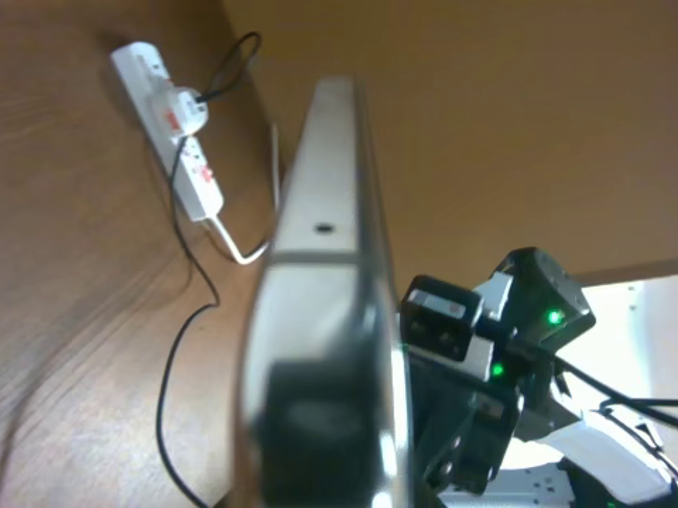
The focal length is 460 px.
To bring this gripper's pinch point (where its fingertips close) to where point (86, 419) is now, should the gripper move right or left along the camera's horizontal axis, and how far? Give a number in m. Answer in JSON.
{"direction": "left", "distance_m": 0.197}

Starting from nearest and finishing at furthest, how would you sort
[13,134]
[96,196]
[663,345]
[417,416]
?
[417,416] → [13,134] → [96,196] → [663,345]

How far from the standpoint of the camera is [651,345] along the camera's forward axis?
2.763m

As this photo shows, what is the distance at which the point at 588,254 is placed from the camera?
34.69 inches

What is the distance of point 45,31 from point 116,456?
37.6 centimetres

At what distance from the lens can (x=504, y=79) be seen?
0.783 metres

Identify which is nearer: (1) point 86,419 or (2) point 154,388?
(1) point 86,419

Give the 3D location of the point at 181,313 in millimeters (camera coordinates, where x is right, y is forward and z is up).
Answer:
(-172, 504, -66)

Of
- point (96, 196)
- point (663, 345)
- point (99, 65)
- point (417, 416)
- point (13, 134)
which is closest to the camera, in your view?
point (417, 416)

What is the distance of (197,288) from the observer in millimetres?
541

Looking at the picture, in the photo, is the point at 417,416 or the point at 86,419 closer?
the point at 417,416

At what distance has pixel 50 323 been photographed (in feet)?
1.136

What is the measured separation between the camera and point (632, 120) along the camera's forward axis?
2.505 ft

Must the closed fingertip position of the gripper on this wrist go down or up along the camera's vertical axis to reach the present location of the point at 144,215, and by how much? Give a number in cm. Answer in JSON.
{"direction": "up", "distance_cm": 7.5}

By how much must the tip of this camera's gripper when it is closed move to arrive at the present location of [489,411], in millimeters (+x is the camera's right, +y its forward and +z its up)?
(91, 182, -62)

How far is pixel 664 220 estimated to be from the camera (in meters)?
0.821

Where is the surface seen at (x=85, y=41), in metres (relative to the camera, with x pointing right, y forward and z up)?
(-0.253, 0.457, 0.212)

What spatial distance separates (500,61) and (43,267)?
737mm

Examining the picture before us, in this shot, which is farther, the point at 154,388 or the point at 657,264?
the point at 657,264

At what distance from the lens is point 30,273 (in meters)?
0.341

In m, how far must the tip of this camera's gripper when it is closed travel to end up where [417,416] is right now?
0.183

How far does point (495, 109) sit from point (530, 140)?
0.280 feet

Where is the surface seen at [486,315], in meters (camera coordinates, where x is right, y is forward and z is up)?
(0.084, 0.259, -0.035)

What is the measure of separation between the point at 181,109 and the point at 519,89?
57.6 cm

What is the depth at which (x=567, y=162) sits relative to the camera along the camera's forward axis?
0.817 m

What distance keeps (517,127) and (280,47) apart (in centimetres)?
45.6

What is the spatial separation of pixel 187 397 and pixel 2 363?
0.659ft
